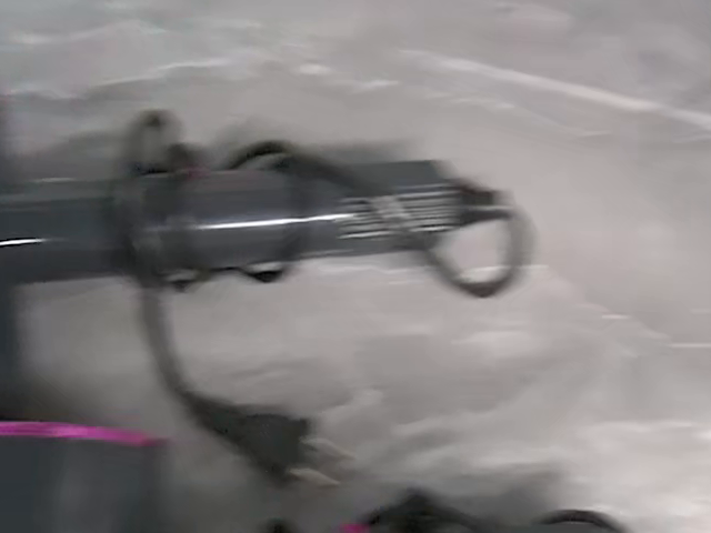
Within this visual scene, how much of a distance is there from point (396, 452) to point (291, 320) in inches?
2.65

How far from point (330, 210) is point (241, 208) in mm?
33

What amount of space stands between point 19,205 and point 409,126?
16.8 cm

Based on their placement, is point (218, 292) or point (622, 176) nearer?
point (218, 292)

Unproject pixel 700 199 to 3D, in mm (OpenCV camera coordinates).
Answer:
(172, -30, 367)

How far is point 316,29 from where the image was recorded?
0.37m

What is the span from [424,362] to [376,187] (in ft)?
0.23

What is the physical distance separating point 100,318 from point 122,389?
0.03 meters

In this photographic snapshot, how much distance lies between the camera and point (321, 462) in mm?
294

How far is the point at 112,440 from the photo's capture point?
0.23 metres

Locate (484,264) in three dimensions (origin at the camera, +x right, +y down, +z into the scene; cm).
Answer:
(5.9, 0.1, 33.7)

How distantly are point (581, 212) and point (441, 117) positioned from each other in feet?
0.26

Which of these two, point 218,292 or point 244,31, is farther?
point 244,31

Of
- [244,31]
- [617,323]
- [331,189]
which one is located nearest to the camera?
[331,189]

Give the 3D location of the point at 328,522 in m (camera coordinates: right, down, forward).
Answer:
(-0.011, 0.096, 0.286)

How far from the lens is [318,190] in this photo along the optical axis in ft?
0.98

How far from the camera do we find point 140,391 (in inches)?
11.66

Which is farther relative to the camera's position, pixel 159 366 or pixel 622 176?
pixel 622 176

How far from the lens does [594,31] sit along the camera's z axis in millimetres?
395

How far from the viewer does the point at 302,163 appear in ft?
0.99

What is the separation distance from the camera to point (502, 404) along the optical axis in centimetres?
31.3

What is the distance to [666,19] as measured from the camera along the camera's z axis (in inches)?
15.93

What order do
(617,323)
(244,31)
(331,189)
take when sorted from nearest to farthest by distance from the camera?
(331,189) < (617,323) < (244,31)
